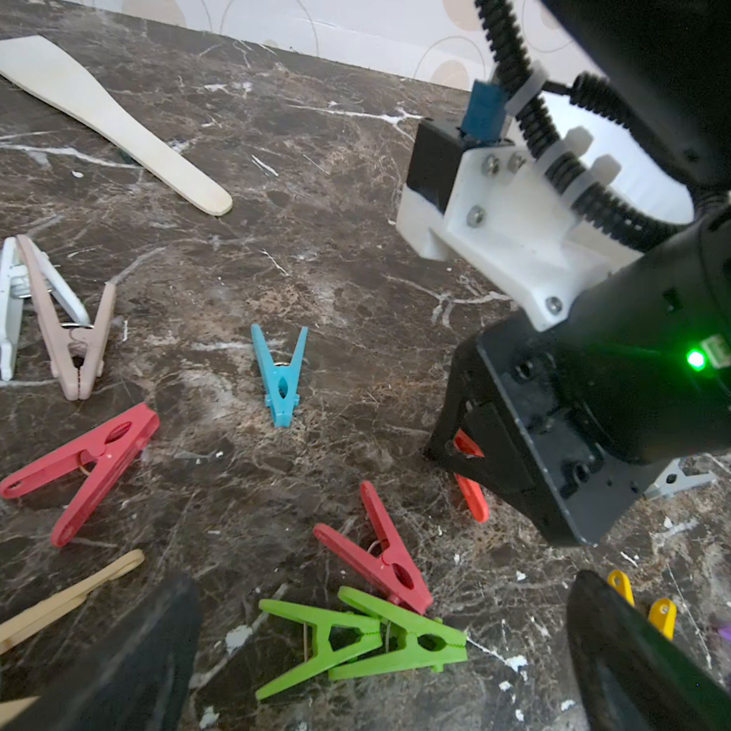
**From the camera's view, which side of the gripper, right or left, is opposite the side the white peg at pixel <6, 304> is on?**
right

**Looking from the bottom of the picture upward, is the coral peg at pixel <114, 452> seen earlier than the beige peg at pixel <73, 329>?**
yes

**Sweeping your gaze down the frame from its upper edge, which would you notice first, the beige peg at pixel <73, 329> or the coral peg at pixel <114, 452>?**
the beige peg

